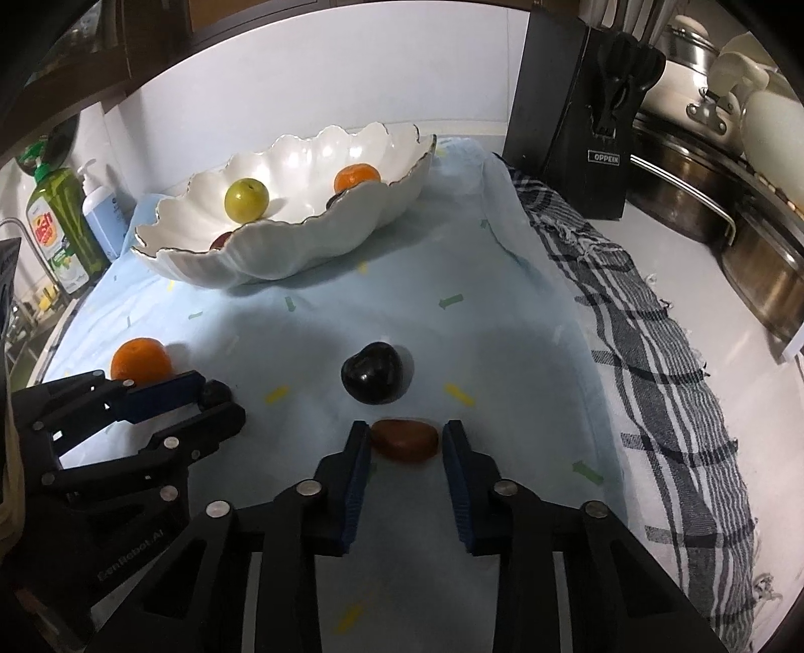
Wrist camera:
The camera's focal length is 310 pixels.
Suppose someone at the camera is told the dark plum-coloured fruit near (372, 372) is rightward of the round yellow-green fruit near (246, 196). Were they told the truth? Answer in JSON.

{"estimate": "yes"}

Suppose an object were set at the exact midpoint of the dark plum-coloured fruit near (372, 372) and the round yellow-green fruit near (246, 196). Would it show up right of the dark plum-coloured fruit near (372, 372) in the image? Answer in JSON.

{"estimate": "no"}

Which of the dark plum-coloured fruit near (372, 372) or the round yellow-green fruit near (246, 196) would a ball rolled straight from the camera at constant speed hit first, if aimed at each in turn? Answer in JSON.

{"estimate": "the dark plum-coloured fruit"}

